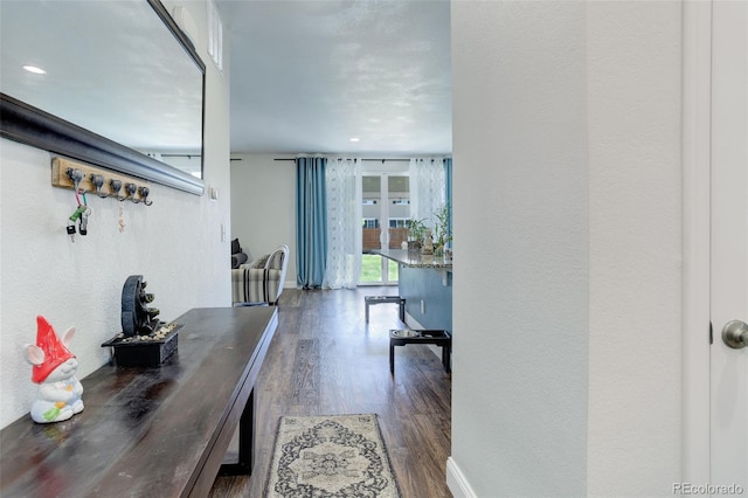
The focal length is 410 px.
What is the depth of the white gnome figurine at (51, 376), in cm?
80.0
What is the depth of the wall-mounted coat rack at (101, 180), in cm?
110.4
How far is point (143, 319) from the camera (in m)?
1.181
